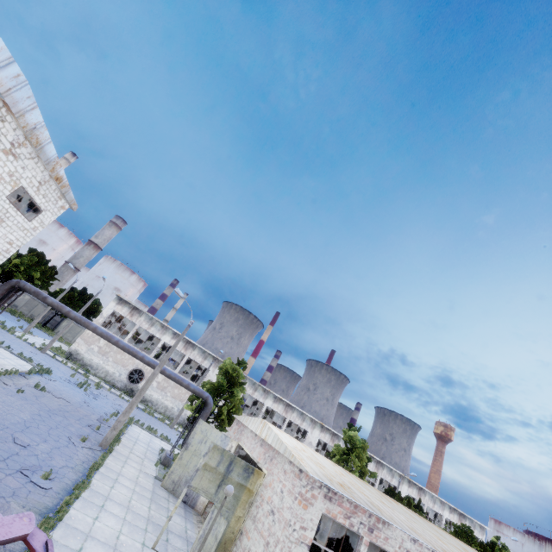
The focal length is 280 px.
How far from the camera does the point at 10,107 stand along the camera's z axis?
12.2 m

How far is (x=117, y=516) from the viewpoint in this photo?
434 inches

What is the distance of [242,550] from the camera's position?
10055mm

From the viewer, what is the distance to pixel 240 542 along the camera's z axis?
1048cm

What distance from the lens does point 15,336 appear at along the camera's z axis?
3073 cm

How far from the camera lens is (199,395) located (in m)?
21.6

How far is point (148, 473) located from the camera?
16.6m

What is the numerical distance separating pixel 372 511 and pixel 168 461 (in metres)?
15.9

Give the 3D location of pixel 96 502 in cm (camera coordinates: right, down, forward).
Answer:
(-721, 907, 1106)

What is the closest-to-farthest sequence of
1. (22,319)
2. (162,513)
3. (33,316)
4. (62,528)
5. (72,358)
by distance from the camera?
(62,528) → (162,513) → (72,358) → (22,319) → (33,316)

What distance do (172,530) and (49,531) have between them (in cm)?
628

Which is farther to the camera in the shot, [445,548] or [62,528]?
[445,548]

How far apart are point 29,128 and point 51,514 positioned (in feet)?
53.8

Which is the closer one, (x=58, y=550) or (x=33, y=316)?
(x=58, y=550)

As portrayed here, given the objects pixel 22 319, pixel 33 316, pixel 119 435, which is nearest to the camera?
pixel 119 435

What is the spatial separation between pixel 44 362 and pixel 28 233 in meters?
16.4

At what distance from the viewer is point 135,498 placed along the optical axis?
13.1 m

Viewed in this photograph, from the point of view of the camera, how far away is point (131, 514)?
1169 cm

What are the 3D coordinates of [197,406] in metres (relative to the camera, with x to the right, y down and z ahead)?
(-6.43, 10.65, 22.50)

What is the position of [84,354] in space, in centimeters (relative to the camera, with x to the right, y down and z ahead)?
(-2494, 1019, 3603)

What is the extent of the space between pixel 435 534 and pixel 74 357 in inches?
1590

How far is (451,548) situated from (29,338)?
44.9 metres

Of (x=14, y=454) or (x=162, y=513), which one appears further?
(x=162, y=513)
